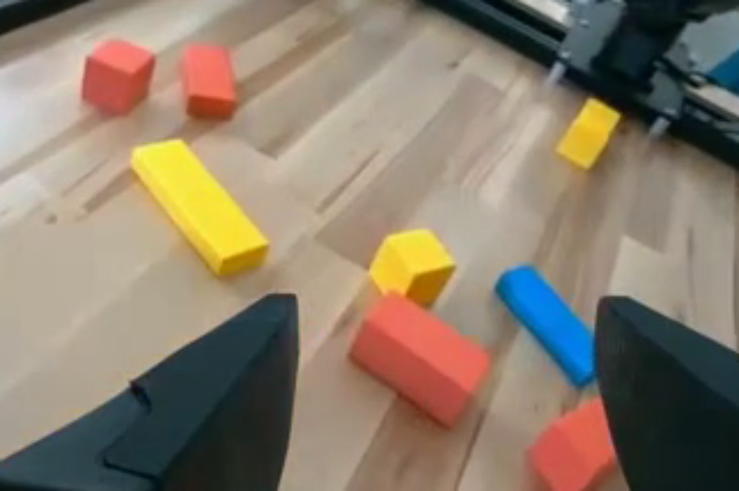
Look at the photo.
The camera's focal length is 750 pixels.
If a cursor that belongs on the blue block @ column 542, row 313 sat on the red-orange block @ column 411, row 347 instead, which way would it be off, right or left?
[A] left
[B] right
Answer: [A] left
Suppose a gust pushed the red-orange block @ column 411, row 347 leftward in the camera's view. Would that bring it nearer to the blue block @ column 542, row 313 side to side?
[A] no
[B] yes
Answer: [A] no
